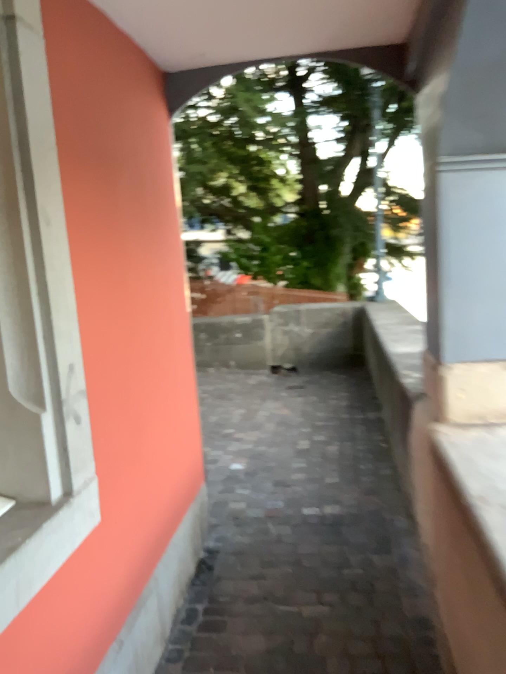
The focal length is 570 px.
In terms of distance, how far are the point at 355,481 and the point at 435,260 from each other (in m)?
1.58

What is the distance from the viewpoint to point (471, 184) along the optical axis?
202 cm

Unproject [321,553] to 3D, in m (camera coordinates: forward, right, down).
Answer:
(2.59, 0.32, 1.02)

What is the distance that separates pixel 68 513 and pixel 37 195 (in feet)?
2.65

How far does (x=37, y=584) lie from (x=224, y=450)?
9.28 ft

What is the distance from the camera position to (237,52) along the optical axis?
90.4 inches

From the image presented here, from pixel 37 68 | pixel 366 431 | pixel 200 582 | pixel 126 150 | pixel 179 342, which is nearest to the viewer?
pixel 37 68

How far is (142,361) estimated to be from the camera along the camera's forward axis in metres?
2.02

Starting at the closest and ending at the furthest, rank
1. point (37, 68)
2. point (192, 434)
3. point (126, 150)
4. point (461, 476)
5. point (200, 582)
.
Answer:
point (37, 68), point (461, 476), point (126, 150), point (200, 582), point (192, 434)

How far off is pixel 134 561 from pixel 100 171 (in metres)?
1.28

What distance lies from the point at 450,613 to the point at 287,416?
3.20m

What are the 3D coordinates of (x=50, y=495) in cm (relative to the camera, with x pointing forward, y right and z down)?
(143, -51, 42)

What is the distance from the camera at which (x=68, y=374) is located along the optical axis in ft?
4.87

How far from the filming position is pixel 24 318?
4.60ft

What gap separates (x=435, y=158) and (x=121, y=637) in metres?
1.90

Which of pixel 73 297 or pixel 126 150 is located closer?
pixel 73 297

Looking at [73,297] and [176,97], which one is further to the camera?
[176,97]

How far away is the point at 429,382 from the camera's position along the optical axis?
96.3 inches

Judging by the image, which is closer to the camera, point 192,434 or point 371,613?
point 371,613

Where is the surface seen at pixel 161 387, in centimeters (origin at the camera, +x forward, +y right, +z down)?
(213, -34, 22)

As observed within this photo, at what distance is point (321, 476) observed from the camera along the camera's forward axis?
11.4ft

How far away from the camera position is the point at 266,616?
2.17m

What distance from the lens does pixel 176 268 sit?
2166mm
